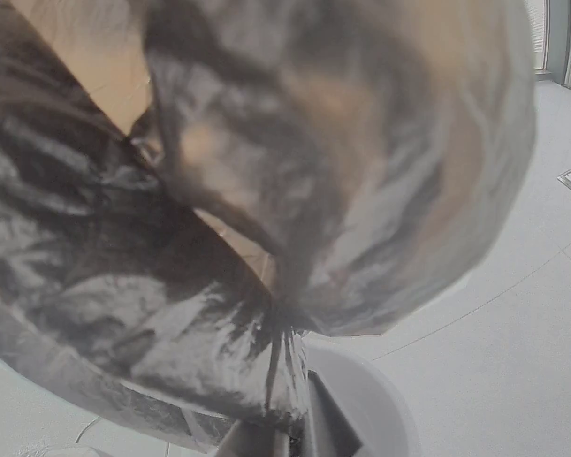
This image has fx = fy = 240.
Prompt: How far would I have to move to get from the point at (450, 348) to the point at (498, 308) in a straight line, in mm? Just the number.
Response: 140

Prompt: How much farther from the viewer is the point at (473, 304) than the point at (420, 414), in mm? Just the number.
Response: 93

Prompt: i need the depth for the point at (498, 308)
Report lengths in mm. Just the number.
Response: 374

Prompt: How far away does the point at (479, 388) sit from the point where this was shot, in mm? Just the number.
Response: 295

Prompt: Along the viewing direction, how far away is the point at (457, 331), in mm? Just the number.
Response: 380

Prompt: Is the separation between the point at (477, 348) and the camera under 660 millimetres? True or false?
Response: True

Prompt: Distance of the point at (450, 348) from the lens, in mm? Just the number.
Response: 365

